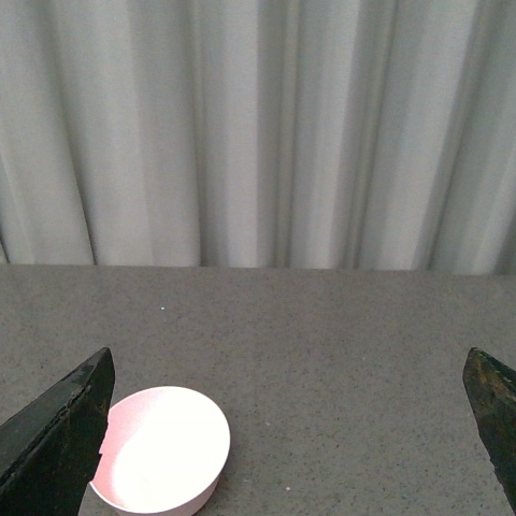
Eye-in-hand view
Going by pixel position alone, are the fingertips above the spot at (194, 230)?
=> No.
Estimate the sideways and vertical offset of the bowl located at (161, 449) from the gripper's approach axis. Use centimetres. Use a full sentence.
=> The in-plane displacement from the gripper axis to the bowl located at (161, 449) amounts to 9.1 centimetres to the left and 29.7 centimetres down.
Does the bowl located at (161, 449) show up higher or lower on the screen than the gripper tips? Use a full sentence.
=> In the 2D image, the bowl located at (161, 449) appears lower than the gripper tips.
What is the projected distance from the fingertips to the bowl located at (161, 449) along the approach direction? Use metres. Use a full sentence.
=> Along the gripper's pointing direction, the bowl located at (161, 449) lies ahead of the fingertips by 0.193 metres.
